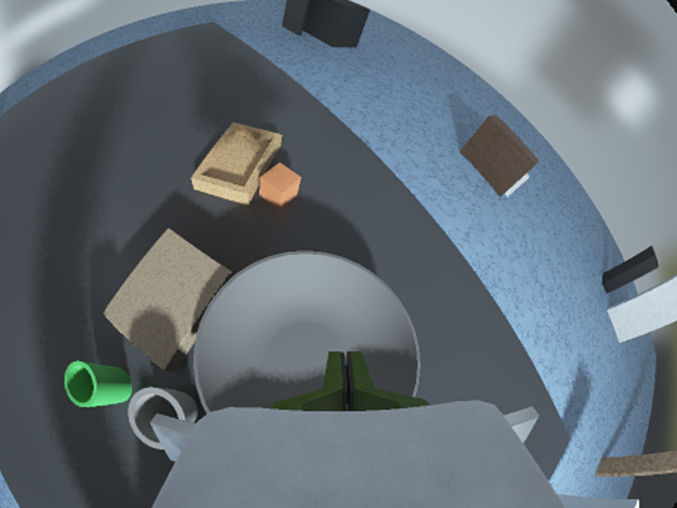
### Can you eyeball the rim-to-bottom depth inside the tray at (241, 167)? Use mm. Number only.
12

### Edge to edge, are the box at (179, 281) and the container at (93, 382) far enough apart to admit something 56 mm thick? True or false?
false

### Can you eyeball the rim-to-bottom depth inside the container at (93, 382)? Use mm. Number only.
60

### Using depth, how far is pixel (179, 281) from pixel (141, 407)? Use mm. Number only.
112

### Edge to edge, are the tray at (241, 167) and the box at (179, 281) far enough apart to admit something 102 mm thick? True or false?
false

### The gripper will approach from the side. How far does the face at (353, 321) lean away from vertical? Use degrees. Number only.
61

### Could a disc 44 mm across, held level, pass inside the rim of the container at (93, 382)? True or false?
false

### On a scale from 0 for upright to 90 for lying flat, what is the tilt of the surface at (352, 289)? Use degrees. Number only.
43

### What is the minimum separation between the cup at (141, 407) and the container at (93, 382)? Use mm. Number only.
30

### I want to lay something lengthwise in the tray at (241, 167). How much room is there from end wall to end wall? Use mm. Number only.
95

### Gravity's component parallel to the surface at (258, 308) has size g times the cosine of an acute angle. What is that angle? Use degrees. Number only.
56

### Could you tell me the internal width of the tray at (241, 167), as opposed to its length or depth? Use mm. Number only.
57

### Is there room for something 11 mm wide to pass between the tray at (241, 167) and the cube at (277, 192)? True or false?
false

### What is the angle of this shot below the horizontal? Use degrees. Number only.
60

